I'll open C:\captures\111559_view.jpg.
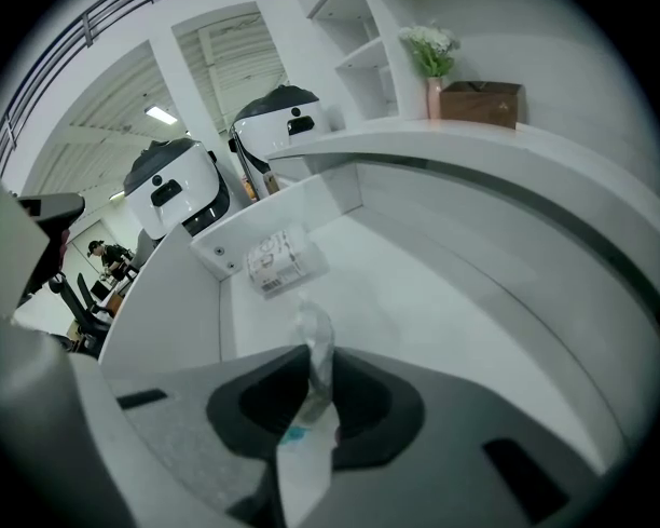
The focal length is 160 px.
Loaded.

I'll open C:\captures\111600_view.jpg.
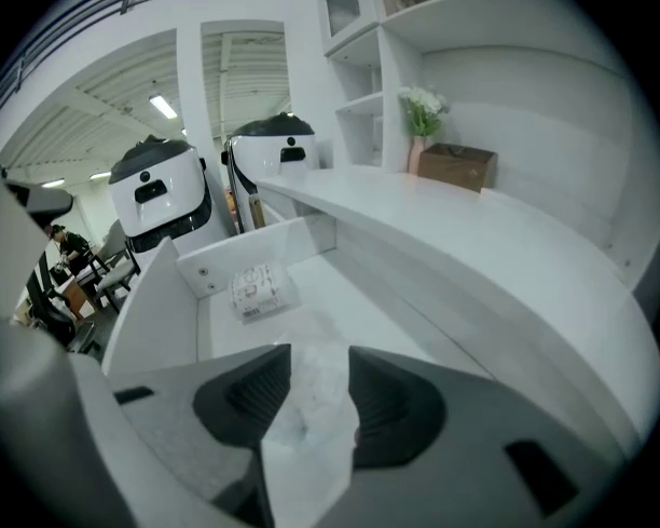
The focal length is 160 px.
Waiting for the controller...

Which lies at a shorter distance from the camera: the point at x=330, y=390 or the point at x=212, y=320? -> The point at x=330, y=390.
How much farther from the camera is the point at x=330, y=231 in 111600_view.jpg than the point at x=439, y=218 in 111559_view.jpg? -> 151 mm.
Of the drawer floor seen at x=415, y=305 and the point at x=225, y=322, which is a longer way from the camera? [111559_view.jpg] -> The point at x=225, y=322.
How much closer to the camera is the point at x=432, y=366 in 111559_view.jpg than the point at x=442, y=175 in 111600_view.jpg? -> 264 mm.
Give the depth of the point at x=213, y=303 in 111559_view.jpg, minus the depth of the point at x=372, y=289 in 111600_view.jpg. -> -58 mm.
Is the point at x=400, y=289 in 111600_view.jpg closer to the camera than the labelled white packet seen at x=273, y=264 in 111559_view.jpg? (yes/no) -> No.
